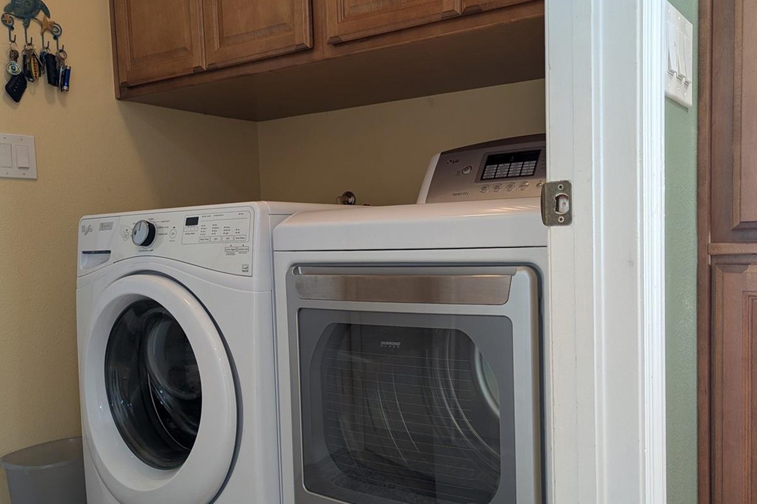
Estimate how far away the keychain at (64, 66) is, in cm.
210.4
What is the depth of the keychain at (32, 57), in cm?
202.5
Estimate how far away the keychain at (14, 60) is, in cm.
199.3
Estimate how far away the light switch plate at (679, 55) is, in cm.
101.0
